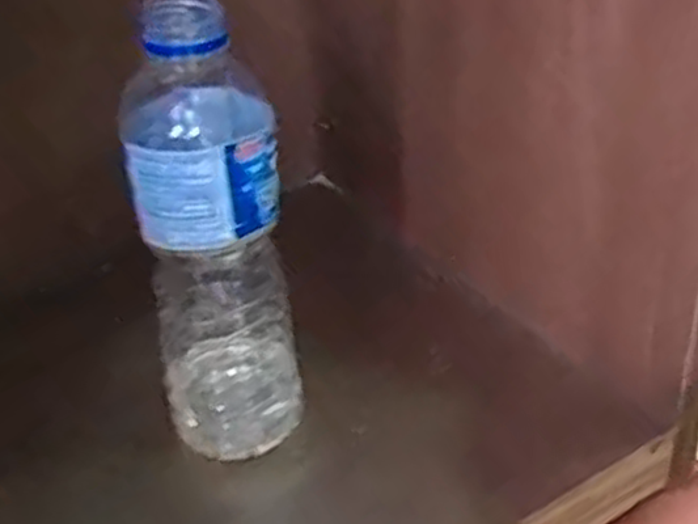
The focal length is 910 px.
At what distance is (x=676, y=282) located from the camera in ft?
1.268

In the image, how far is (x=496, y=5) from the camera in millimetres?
443

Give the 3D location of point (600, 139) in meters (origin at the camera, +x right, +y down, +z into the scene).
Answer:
(0.112, -0.054, 0.404)

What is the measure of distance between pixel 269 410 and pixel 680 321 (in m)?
0.188

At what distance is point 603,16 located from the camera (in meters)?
0.384

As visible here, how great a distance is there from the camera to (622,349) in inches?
17.04

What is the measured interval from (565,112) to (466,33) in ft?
0.268

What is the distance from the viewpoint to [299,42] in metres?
0.575

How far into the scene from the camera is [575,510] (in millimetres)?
406

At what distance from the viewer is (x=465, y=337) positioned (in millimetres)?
529

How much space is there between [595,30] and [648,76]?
33mm

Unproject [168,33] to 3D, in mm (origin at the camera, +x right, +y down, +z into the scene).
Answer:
(-65, -82, 334)

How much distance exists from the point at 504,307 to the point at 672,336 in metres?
0.124

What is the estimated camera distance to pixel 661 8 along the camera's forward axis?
1.177 ft

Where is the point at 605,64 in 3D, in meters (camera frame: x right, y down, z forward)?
(0.110, -0.084, 0.392)

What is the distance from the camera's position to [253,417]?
1.367 feet
